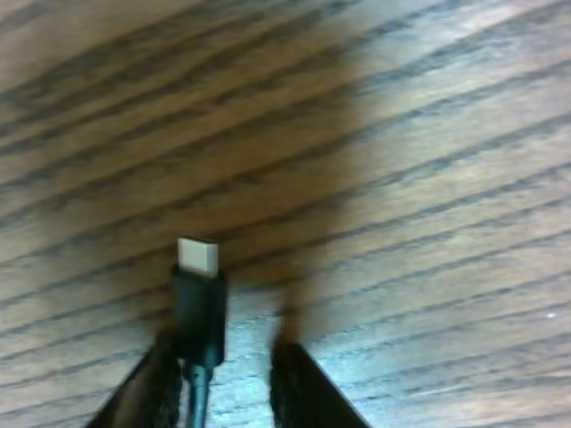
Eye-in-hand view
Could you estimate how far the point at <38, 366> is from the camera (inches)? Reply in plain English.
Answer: Seen from the camera, the point at <38, 366> lies at a depth of 3.7 in.
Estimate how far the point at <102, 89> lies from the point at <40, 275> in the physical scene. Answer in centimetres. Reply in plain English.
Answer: A straight line from the point at <40, 275> to the point at <102, 89> would be 4.3 cm long.
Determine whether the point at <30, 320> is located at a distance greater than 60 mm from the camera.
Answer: Yes
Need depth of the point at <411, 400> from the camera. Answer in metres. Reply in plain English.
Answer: The depth of the point at <411, 400> is 0.105 m.
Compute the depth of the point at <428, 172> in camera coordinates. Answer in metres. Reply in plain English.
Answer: The depth of the point at <428, 172> is 0.086 m.
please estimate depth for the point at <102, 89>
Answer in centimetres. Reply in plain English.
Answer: The z-distance from the camera to the point at <102, 89> is 7.4 cm.
